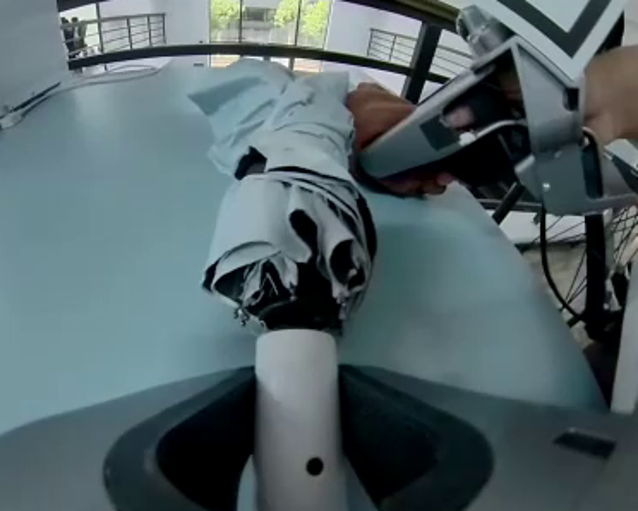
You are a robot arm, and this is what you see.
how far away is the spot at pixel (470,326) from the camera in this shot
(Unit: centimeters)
About 14.8 cm.
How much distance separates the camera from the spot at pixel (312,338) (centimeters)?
About 9.5 cm.
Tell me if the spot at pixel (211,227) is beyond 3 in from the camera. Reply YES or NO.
YES.
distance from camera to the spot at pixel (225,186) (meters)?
About 0.195 m.
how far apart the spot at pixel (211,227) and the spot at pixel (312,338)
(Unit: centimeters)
About 10.9 cm.
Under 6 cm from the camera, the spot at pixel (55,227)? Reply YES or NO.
NO.
